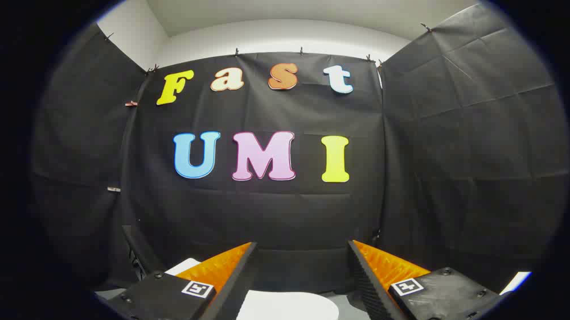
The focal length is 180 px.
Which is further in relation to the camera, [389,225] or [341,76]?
[341,76]

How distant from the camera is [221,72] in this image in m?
1.174

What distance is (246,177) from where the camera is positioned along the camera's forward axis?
1.064m

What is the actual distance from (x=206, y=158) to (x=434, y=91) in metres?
1.403

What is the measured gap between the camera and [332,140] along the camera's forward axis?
1.092 metres

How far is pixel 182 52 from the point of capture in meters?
1.227

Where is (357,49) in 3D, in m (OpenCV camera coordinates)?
(0.615, -1.153, 1.250)

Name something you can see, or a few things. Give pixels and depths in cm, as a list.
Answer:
- black cloth wall (277, 221): 102.9 cm

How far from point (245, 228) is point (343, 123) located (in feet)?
3.188

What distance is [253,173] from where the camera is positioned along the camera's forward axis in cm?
106.7

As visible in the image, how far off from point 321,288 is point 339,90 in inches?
64.82

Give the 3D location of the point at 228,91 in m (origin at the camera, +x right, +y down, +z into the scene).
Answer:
(-0.406, -0.539, 1.149)

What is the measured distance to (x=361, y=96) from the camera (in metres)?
1.142

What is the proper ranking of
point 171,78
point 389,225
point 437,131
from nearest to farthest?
point 437,131 → point 389,225 → point 171,78

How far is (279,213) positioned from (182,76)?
4.589 ft

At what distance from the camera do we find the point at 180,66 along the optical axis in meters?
1.170

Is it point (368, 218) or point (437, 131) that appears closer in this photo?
point (437, 131)

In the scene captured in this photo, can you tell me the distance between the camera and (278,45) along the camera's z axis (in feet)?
4.074
